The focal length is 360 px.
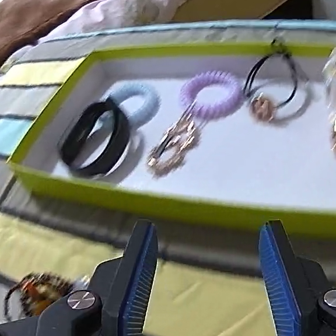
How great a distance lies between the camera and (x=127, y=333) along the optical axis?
0.250 feet

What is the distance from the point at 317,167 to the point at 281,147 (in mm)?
29

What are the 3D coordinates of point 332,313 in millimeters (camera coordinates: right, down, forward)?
(36, 34, 71)

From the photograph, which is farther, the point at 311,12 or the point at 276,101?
the point at 311,12

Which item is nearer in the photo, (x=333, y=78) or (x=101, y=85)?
(x=333, y=78)

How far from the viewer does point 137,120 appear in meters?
0.288

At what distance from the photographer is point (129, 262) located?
0.321ft

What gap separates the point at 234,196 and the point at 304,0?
1025mm

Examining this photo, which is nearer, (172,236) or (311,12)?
(172,236)

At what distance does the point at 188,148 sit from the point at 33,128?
12.6 centimetres

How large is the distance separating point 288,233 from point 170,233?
7.1 cm

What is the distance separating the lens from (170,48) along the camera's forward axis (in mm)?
303

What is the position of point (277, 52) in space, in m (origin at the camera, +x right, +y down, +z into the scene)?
(0.086, -0.091, 0.265)

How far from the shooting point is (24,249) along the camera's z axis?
239 millimetres

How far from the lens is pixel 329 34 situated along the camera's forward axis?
1.019 ft

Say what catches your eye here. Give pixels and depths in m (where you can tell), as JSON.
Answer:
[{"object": "black band", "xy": [95, 142]}, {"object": "blue coil tie", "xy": [139, 100]}, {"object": "green-rimmed tray", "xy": [208, 205], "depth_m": 0.190}, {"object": "purple coil tie", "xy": [211, 94]}, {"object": "brown beaded bracelet", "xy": [36, 290]}]

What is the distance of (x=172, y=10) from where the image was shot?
70.7 centimetres

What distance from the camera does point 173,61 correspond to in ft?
1.018
